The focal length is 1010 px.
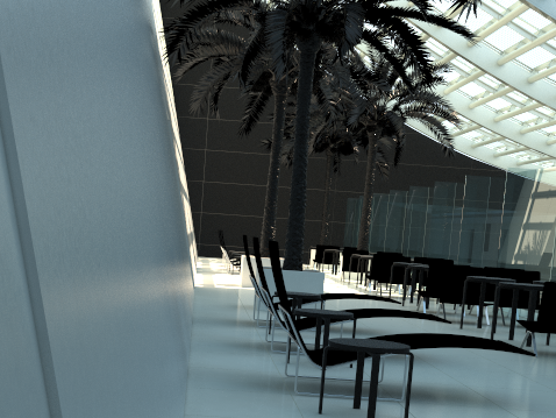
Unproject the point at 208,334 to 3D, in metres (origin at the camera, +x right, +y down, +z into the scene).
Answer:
(-0.79, 1.43, 11.53)

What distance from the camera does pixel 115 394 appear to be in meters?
2.64

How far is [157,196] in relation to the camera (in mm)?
7773

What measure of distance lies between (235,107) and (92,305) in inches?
1523

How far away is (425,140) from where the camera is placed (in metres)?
41.4

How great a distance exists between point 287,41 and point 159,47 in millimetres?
6907

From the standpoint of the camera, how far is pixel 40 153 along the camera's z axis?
2.00m

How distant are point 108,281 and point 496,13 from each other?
78.7ft

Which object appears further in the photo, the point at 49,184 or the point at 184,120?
the point at 184,120

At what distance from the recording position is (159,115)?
12556 mm

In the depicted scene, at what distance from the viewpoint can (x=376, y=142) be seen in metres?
29.6

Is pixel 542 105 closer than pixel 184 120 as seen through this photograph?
Yes

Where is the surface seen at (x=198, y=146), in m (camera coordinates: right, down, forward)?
(-3.17, -2.45, 40.74)

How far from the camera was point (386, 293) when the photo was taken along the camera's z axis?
23103 mm

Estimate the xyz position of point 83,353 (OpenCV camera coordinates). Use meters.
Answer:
(-0.42, 0.31, 2.13)

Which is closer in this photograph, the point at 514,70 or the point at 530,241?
the point at 530,241

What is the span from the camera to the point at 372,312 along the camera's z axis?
35.3ft

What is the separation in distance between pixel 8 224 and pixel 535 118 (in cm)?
3346

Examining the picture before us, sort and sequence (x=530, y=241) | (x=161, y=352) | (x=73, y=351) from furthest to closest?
(x=530, y=241)
(x=161, y=352)
(x=73, y=351)

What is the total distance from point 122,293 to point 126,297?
117mm

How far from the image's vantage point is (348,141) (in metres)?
37.5

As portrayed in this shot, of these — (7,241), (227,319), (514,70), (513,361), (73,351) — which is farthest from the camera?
(514,70)

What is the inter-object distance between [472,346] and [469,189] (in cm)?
1414
